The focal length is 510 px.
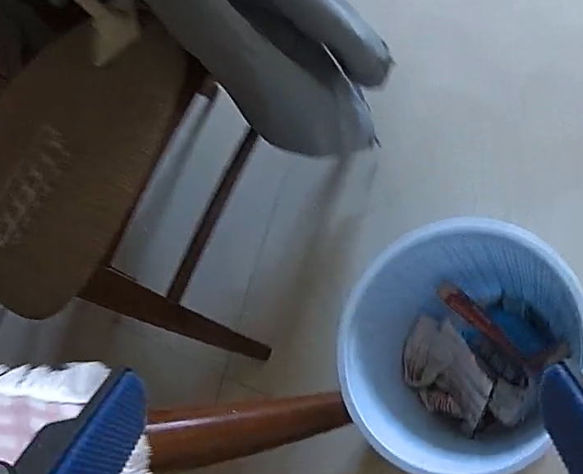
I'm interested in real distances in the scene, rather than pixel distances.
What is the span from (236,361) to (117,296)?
1.120 ft

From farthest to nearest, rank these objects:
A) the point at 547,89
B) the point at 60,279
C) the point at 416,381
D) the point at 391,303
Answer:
the point at 547,89, the point at 416,381, the point at 391,303, the point at 60,279

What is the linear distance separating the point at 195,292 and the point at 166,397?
0.674 feet

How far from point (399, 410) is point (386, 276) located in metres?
0.17

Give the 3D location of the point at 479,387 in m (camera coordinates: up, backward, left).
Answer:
(-0.176, -0.541, -0.216)

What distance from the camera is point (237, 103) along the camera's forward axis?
55.8cm

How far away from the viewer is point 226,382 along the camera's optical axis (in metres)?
0.84

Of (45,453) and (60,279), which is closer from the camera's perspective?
(45,453)

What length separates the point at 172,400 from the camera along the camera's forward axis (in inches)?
34.82

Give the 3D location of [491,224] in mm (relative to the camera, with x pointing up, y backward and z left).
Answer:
(11, -437, -182)

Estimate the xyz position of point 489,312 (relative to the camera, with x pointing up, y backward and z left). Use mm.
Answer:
(-98, -606, -252)

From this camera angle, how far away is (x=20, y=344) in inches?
45.51

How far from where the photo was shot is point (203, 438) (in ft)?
1.24

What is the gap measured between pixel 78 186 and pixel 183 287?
203mm

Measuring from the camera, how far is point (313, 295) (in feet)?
2.64

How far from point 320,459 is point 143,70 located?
0.60 meters

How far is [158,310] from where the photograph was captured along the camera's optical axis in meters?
0.60

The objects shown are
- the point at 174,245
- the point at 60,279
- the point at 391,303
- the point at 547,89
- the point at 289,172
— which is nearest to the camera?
the point at 60,279

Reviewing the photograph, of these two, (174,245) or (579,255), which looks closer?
(579,255)

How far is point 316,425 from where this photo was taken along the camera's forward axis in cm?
53.6

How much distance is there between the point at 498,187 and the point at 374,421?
416 mm

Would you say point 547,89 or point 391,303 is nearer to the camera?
point 391,303

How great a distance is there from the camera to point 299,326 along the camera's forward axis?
2.629 feet
